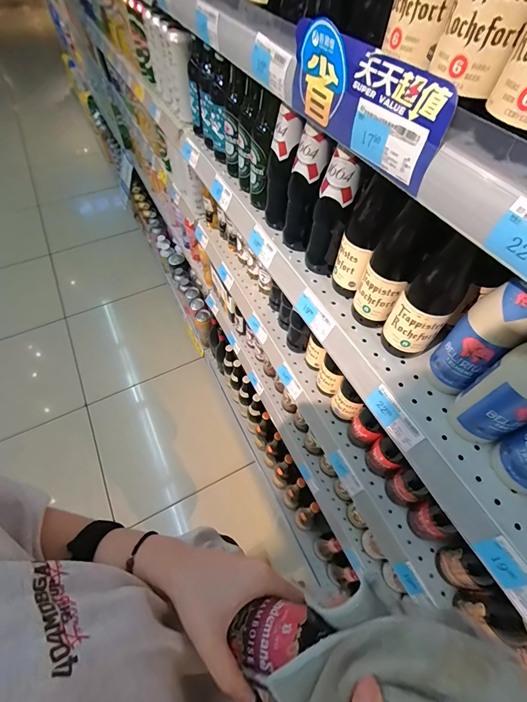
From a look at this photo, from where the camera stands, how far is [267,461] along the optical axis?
1184 millimetres

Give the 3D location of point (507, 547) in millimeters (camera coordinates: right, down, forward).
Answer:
(243, 196, 325)

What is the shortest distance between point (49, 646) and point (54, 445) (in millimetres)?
1667

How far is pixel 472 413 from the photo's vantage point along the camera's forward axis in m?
0.352

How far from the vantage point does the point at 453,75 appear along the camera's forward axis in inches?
9.08

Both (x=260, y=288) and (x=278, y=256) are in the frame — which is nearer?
(x=278, y=256)

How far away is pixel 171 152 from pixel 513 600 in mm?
1307

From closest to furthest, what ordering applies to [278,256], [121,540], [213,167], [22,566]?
[22,566], [121,540], [278,256], [213,167]

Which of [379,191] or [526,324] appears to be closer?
[526,324]

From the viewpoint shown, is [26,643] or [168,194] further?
[168,194]

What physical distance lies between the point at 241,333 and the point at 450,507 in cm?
84.0

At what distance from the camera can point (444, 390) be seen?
1.350 feet

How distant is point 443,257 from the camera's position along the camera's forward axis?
32.8cm

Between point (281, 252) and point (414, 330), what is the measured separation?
0.269m

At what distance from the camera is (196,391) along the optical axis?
1.708 meters

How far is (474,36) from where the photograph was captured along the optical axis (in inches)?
8.41

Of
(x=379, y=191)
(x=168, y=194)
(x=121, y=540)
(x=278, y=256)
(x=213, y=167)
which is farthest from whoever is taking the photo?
(x=168, y=194)

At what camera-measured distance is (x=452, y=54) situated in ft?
0.740

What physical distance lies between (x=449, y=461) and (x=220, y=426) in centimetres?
141.2

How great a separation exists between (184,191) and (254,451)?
0.987 metres

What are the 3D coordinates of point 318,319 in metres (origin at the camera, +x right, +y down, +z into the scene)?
(0.084, -0.049, 0.500)

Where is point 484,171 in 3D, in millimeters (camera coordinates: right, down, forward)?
(156, -127, 231)

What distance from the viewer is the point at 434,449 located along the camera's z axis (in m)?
0.374
